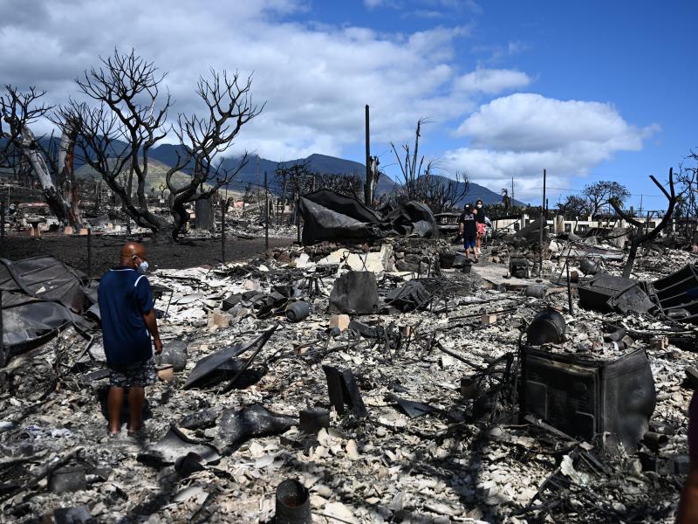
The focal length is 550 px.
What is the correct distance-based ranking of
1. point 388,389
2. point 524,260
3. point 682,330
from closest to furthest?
point 388,389, point 682,330, point 524,260

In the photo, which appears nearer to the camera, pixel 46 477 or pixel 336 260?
pixel 46 477

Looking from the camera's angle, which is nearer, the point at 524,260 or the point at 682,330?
the point at 682,330

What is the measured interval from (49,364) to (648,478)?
5.52 meters

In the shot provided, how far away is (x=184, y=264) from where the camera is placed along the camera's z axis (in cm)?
1366

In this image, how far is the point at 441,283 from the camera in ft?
33.7

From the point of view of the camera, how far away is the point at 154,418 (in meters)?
4.78

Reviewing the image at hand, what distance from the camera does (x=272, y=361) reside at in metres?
6.24

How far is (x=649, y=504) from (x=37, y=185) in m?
43.7

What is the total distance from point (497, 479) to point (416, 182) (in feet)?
85.5

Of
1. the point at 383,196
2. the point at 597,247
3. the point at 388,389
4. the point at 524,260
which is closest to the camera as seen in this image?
the point at 388,389

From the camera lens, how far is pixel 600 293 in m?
8.44

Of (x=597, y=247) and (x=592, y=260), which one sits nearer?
(x=592, y=260)

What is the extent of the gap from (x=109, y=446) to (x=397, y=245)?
11.4 metres

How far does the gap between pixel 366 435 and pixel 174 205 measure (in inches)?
652

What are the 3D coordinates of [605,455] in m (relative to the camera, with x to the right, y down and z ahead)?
(1.70, 1.28, 3.49)

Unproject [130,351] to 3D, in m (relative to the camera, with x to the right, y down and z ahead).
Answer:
(-1.63, 0.67, 4.34)

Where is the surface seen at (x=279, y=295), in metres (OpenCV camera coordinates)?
(-1.08, 0.54, 8.99)

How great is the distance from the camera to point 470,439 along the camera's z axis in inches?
157

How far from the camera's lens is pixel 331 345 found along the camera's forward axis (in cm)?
694

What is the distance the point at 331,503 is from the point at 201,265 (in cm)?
1076

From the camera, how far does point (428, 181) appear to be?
29.4 m

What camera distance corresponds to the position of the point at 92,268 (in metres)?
12.1
